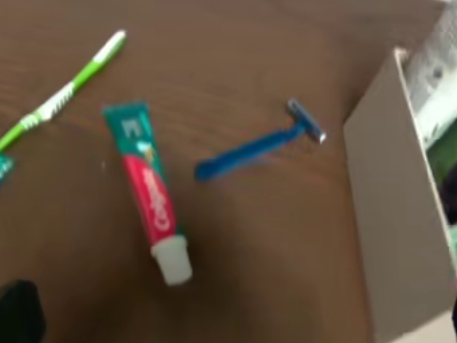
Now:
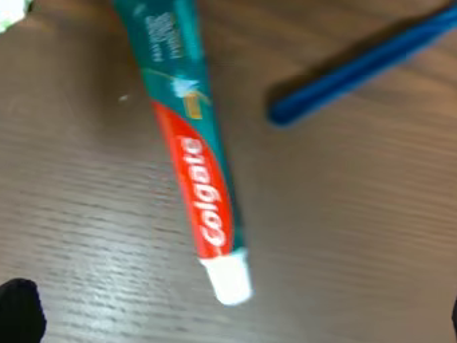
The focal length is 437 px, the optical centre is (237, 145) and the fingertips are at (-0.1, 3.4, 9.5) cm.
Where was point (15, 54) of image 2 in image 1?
[40, 141]
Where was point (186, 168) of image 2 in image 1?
[145, 185]
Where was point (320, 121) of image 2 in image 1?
[229, 181]
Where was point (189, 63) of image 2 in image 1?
[147, 137]
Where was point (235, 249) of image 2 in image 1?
[177, 235]
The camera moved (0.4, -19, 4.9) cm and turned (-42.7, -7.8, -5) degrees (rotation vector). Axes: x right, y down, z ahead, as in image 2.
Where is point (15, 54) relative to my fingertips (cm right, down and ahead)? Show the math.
In image 1: (40, 141)
Lens distortion: small
Corrected for the turn = (40, 141) rotated by (42.7, 7.8, 5) degrees = (70, -276)
Disparity in y = -276 - 54 = -330 px
Pixels from centre = -276 - 145 = -421 px
Depth = (focal length · move down - pixels from centre · move ahead) / disparity = (437 · (-19) - (-421) · 4.9) / (-330) = (-8303 - (-2062.9)) / (-330) = -6240.1 / (-330) = 18.9 cm
Right of the camera = (x - centre x) · depth / focal length = (15 - 237) · 18.9 / 437 = -9.6 cm
Down from the camera = (y - centre y) · depth / focal length = (54 - 145) · 18.9 / 437 = -3.9 cm
From the fingertips = (right, down, depth) - fingertips = (-9.6, -3.9, 18.9) - (-0.1, 3.4, 9.5) = (-9.5, -7.3, 9.4) cm
Is that point where the fingertips would close? no
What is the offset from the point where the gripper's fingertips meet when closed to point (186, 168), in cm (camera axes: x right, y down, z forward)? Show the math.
In image 1: (145, 185)
Lens distortion: small
Corrected for the turn = (145, 185) rotated by (42.7, 7.8, 5) degrees = (206, -195)
Disparity in y = -195 - 168 = -363 px
Pixels from centre = -195 - 145 = -340 px
Depth = (focal length · move down - pixels from centre · move ahead) / disparity = (437 · (-19) - (-340) · 4.9) / (-363) = (-8303 - (-1666)) / (-363) = -6637 / (-363) = 18.3 cm
Right of the camera = (x - centre x) · depth / focal length = (186 - 237) · 18.3 / 437 = -2.1 cm
Down from the camera = (y - centre y) · depth / focal length = (168 - 145) · 18.3 / 437 = 1.0 cm
From the fingertips = (right, down, depth) - fingertips = (-2.1, 1.0, 18.3) - (-0.1, 3.4, 9.5) = (-2.0, -2.4, 8.8) cm
Is that point where the fingertips would close? no
